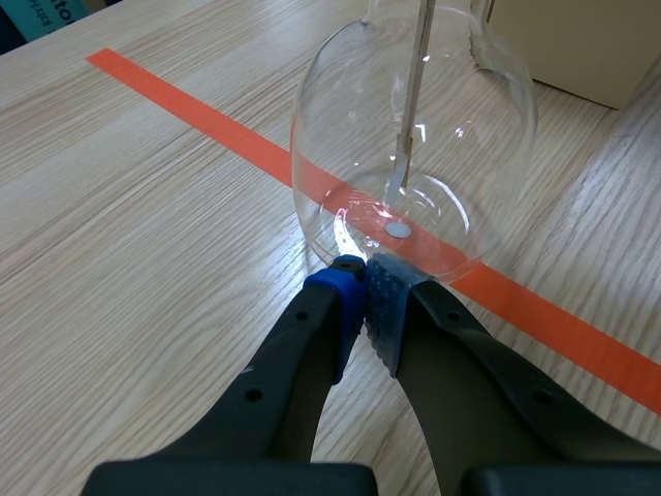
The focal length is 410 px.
Operator: The point at (513, 458) — depth?
Options: 6.4in | 3.0in
Robot: 3.0in
Operator: Of the point at (135, 445) and the point at (188, 280), which is a longer way from the camera?
Options: the point at (188, 280) | the point at (135, 445)
Robot: the point at (188, 280)
Operator: What distance is the point at (224, 428) from the camera at?
Options: 0.4in | 0.7in | 2.8in | 1.4in
Robot: 2.8in
